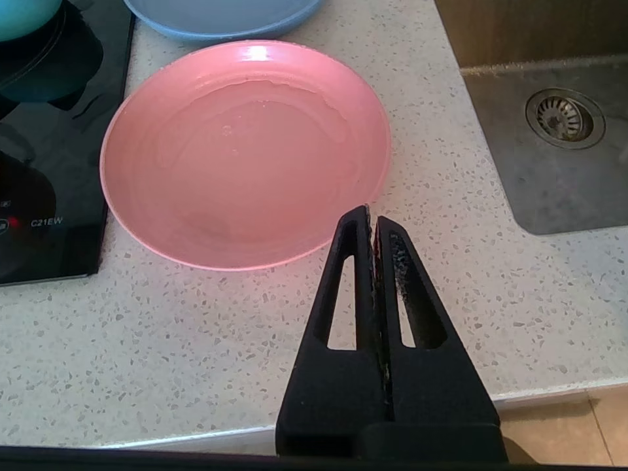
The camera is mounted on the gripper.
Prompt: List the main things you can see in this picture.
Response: A pink plate, part of a blue dish, a black cooktop with a teal item on it, a speckled countertop, a metal sink and a black gripper.

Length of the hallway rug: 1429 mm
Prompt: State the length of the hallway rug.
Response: 1429 mm

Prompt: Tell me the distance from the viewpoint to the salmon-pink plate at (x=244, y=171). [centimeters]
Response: 32.6

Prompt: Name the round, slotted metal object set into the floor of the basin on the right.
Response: A sink drain strainer

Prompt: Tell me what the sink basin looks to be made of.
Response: Metal, likely stainless steel

